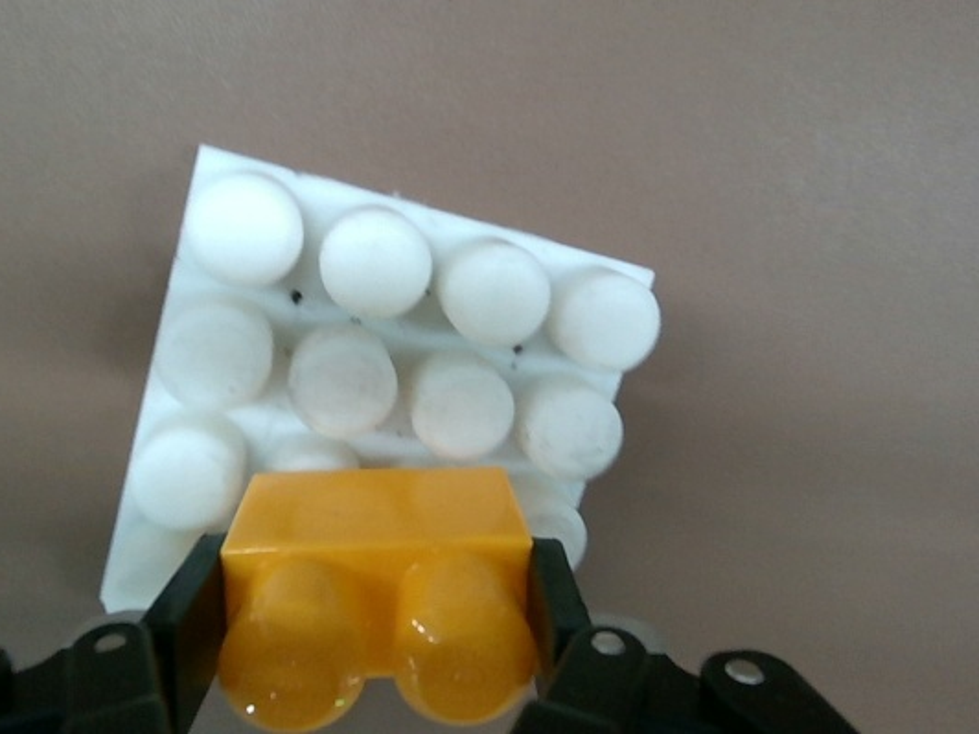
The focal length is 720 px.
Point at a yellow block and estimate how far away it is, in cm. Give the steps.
Location: (359, 573)
Edges: (227, 601), (525, 596)
Size in the image = sqrt((525 - 227)^2 + (601 - 596)^2) = 298 px
Actual size: about 6.0 cm
Depth = focal length * actual size / size in the image = 720 * 6.0 / 298 = 14.5 cm
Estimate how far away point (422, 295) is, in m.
0.17
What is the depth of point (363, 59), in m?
0.18
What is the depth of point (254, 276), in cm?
16.7
